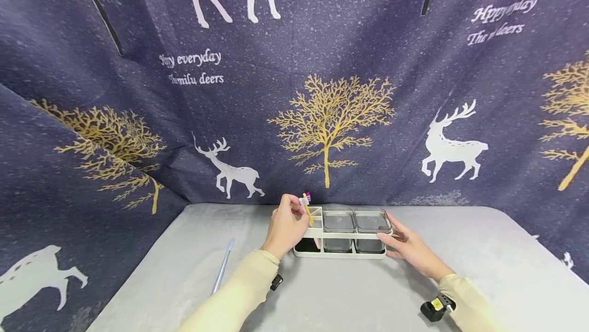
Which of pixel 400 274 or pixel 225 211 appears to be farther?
pixel 225 211

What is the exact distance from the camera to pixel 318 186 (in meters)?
0.649

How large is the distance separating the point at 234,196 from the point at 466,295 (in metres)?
0.584

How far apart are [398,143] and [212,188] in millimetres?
536

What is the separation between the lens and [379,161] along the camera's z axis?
22.22 inches

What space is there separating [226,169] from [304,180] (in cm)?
22.6

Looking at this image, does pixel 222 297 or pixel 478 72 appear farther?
pixel 478 72

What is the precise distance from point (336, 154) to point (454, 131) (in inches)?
11.48

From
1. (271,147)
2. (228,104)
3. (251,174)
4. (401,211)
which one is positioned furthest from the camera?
(401,211)

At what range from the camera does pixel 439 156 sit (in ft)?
1.871

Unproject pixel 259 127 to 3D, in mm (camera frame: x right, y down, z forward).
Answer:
(-82, -96, 482)

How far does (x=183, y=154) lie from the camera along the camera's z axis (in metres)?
0.601

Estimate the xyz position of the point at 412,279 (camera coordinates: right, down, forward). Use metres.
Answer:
(0.255, 0.275, 0.470)

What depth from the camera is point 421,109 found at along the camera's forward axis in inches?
18.48

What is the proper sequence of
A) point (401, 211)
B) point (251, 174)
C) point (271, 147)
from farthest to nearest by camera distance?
point (401, 211) > point (251, 174) > point (271, 147)

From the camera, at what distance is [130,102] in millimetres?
470

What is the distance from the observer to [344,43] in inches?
14.77

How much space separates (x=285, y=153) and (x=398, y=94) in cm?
29.0

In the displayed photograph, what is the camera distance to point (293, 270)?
0.506 m

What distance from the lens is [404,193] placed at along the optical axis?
25.72 inches

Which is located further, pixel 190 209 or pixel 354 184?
pixel 190 209

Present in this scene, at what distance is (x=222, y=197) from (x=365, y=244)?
0.441 metres

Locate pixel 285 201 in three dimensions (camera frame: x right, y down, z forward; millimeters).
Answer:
(-21, 80, 444)
